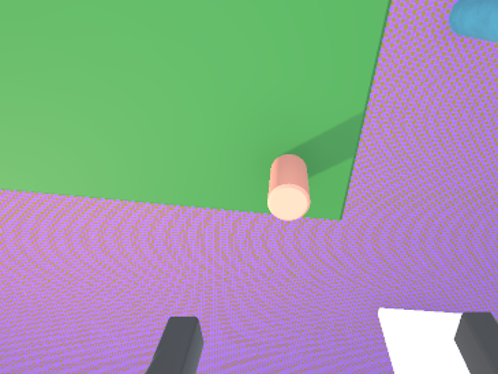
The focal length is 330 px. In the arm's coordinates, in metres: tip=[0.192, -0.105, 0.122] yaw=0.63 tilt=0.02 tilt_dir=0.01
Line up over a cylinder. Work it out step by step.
Cylinder: pixel (288, 187)
Going straight down, the gripper lands at: (312, 190)
Offset right in the picture ≈ -0.014 m
Offset up in the picture ≈ 0.022 m
Picture right, in the arm's axes = (cos(yaw), sin(yaw)) = (cos(0.63), sin(0.63)) = (0.808, 0.589)
Picture up, in the arm's axes = (-sin(yaw), cos(yaw)) = (-0.589, 0.808)
Move = offset right · picture right + offset up · picture up = -0.014 · (0.808, 0.589) + 0.022 · (-0.589, 0.808) = (-0.024, 0.010) m
New position = tip + move = (0.192, -0.105) + (-0.024, 0.010) = (0.168, -0.095) m
Distance to move = √((-0.024)² + 0.010²) = 0.026 m
Lined up before moving (within 0.02 m)? 0.026 ≥ 0.02, so no
